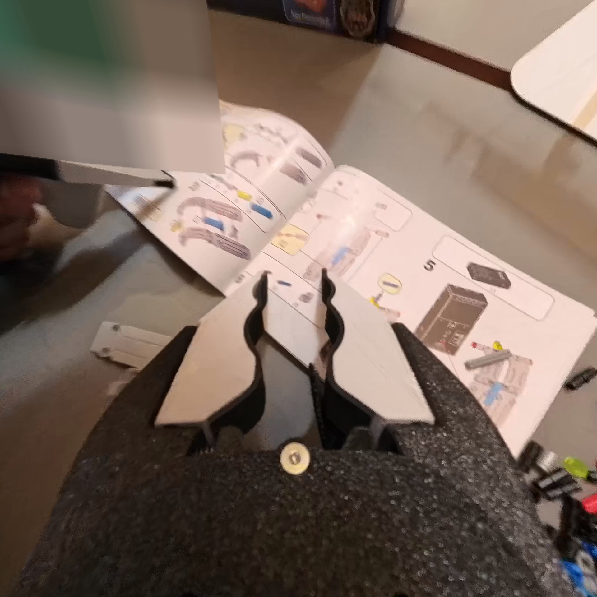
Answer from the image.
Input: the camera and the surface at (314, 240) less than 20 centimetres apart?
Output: yes
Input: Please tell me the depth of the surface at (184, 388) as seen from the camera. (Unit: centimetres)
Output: around 7.0 centimetres
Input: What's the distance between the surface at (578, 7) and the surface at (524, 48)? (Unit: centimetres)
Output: around 6.3 centimetres
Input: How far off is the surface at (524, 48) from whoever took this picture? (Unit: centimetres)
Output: around 20.4 centimetres
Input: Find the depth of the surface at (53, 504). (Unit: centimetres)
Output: around 15.1 centimetres
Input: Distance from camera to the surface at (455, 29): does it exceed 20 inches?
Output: no
